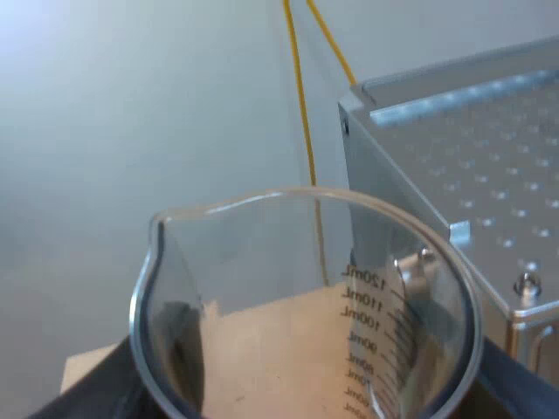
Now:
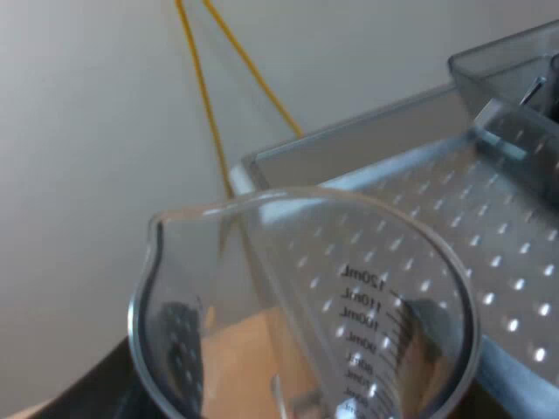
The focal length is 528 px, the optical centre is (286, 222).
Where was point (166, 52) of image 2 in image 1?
[269, 52]
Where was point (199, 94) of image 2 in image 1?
[295, 94]
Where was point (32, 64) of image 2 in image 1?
[151, 54]
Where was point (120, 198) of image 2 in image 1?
[212, 186]
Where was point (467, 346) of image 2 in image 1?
on the gripper
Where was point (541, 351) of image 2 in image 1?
out of view
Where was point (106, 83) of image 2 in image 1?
[212, 77]
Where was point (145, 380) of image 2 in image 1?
on the gripper
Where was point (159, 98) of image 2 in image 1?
[258, 94]
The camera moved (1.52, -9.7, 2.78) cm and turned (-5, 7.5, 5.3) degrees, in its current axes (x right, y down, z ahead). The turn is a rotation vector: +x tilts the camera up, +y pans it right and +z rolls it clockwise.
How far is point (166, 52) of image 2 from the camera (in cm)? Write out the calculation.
Same point in image 1: (269, 52)
Lens distortion: small
Corrected for the turn = (269, 52) rotated by (5, -7.5, -5.3) degrees = (179, 2)
Shift in y = 2 - 52 = -50 px
Pixels from centre = 2 - 222 = -220 px
Depth = (focal length × move down - pixels from centre × move ahead) / shift = (528 × (-9.7) - (-220) × 2.78) / (-50) = (-5121.6 - (-611.6)) / (-50) = -4510 / (-50) = 90.2 cm
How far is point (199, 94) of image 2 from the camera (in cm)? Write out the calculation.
Same point in image 1: (295, 94)
Lens distortion: small
Corrected for the turn = (295, 94) rotated by (5, -7.5, -5.3) degrees = (211, 46)
Shift in y = 46 - 94 = -48 px
Pixels from centre = 46 - 222 = -176 px
Depth = (focal length × move down - pixels from centre × move ahead) / shift = (528 × (-9.7) - (-176) × 2.78) / (-48) = (-5121.6 - (-489.28)) / (-48) = -4632.32 / (-48) = 96.5 cm
